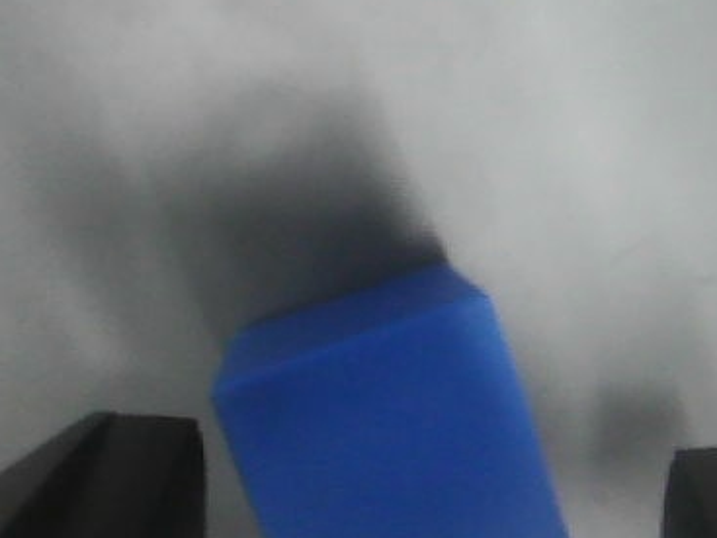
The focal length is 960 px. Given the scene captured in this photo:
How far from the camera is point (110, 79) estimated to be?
0.142 metres

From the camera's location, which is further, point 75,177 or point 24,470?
point 75,177

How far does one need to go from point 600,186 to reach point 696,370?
3.5cm

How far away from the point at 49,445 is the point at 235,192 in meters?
0.050

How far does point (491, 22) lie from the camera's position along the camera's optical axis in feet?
0.483

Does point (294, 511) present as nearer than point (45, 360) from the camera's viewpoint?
Yes

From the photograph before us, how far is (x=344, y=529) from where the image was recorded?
0.120 meters

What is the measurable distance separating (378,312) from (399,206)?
2.5 centimetres

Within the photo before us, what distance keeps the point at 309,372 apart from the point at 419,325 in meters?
0.014

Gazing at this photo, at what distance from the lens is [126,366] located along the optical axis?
0.146m

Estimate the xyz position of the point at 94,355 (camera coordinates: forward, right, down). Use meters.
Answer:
(0.146, -0.038, 0.013)

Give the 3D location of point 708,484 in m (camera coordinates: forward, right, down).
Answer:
(0.107, 0.039, 0.024)

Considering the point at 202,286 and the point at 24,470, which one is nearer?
the point at 24,470

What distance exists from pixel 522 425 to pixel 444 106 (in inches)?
2.07

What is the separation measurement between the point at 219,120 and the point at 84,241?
2.6cm

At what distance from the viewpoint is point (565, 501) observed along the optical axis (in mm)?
157

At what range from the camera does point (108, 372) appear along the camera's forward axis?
0.479 ft

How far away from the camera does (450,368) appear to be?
0.119 m

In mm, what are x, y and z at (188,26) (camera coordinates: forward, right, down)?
(143, -24, -35)

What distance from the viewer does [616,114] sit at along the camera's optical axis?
15.1 centimetres

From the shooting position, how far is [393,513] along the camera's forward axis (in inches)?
4.72
